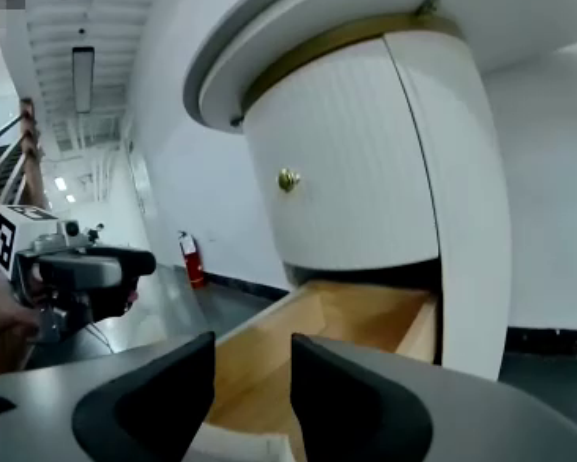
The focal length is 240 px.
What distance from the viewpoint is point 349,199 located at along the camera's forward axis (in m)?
0.253

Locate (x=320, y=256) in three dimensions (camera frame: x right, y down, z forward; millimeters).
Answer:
(41, 32, 300)

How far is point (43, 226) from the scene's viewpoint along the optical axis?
18.5 centimetres

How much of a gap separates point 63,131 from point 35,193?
1.893 meters

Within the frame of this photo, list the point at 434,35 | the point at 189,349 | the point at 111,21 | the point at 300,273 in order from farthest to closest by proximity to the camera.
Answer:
1. the point at 111,21
2. the point at 300,273
3. the point at 434,35
4. the point at 189,349

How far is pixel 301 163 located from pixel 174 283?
237.5cm

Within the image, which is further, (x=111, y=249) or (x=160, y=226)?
(x=160, y=226)

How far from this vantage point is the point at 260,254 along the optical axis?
4.475 ft

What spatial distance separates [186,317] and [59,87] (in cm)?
327.7

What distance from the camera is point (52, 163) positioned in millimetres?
3125

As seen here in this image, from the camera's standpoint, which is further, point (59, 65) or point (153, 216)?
point (153, 216)

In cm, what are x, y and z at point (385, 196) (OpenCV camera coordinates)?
(9.8, -3.4, 23.4)

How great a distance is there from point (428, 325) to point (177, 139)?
6.751 feet

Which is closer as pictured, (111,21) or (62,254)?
(62,254)

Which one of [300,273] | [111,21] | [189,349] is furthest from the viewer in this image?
[111,21]

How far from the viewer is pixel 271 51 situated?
21.7cm

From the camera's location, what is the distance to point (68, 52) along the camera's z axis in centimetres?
147.7

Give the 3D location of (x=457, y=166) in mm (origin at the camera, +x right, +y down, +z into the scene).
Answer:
(174, -63, 216)

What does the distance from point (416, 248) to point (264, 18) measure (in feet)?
0.885

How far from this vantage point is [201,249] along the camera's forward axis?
204.4 cm

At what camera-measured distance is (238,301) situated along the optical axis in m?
1.561

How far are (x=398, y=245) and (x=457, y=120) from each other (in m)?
0.142

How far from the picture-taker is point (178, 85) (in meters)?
1.491
